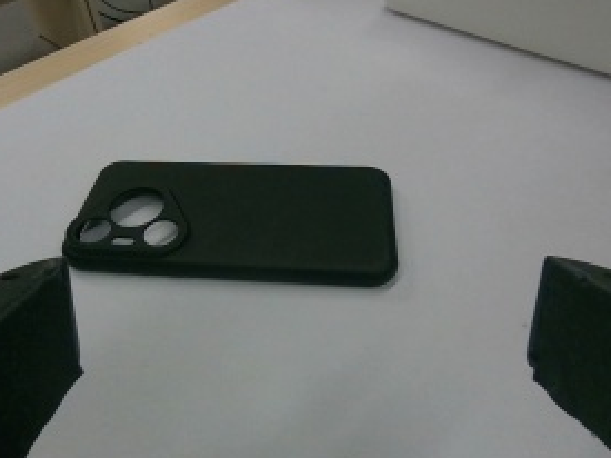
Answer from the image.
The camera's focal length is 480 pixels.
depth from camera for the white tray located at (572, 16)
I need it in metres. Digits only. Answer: 0.339
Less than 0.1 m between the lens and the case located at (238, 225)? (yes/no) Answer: no
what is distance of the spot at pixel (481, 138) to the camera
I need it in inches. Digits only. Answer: 12.1
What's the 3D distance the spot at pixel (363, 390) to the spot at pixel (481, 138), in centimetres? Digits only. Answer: 18.6
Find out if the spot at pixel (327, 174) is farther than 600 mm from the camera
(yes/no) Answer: no
